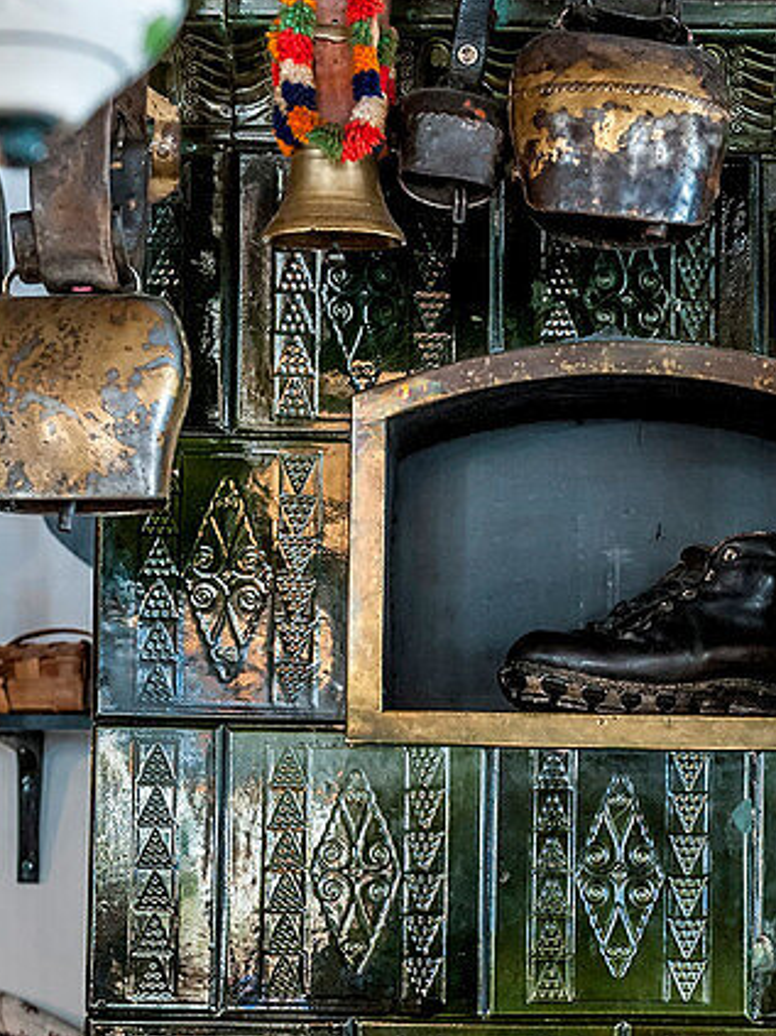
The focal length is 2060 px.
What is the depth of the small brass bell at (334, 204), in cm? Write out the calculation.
Opposite edges: (264, 234), (404, 234)
True span ≈ 14.2 cm
Span in pixels = 404 - 264 = 140 px
Distance from the camera = focal length × true span / span in pixels = 2060 × 14.2 / 140 = 208.9 cm
